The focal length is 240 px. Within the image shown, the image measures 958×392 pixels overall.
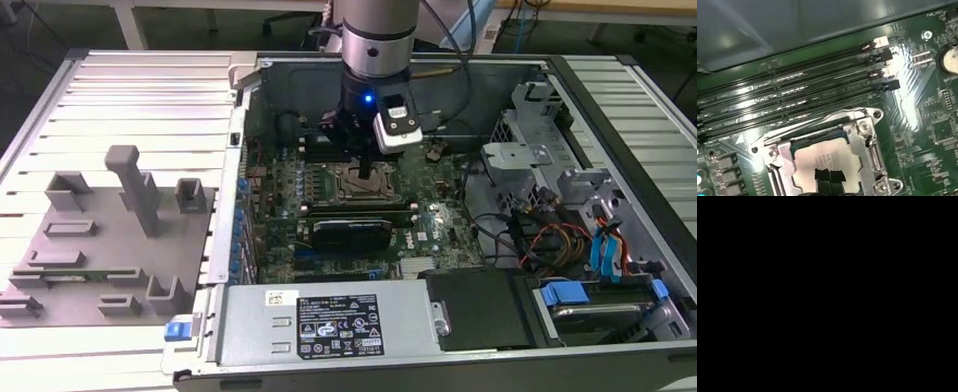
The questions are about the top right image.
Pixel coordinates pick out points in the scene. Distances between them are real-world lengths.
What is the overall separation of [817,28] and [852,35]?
4.6 cm

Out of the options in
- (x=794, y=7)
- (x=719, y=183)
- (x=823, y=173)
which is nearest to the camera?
(x=794, y=7)

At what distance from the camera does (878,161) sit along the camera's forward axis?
182mm

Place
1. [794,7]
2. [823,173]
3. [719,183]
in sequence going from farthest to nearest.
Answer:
1. [719,183]
2. [823,173]
3. [794,7]

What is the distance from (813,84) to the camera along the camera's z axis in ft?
0.590

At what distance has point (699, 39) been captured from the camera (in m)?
0.103

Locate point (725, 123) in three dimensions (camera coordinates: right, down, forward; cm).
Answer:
(-7.6, 1.9, 17.7)

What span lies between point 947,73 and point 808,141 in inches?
4.57

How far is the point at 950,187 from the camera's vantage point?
194 millimetres

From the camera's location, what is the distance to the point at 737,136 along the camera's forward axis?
0.589ft

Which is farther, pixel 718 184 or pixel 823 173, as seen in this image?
pixel 718 184

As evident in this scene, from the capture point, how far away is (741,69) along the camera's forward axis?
17.7 centimetres

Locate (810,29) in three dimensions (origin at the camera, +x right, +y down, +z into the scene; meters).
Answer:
(-0.010, -0.040, 0.142)

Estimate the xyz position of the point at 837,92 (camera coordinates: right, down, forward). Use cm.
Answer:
(0.7, -0.4, 18.1)

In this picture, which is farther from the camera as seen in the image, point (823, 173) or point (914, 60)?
point (914, 60)

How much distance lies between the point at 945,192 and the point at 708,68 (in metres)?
0.203

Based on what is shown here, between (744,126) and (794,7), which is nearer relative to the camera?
(794,7)

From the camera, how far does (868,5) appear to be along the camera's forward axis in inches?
4.96

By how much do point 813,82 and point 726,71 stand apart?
0.066 metres

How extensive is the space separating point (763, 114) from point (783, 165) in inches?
1.56

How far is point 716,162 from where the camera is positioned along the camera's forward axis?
0.588 feet

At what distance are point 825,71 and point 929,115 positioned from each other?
3.40 inches

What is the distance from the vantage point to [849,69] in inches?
7.10
